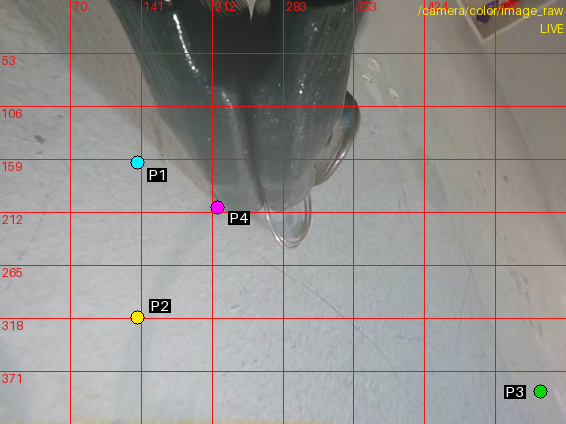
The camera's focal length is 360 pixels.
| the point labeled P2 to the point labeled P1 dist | 40 millimeters |
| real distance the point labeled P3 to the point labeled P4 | 398 millimeters |
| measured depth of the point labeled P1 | 94 millimeters |
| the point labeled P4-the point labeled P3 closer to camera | the point labeled P4 |
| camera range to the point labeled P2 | 82 millimeters |
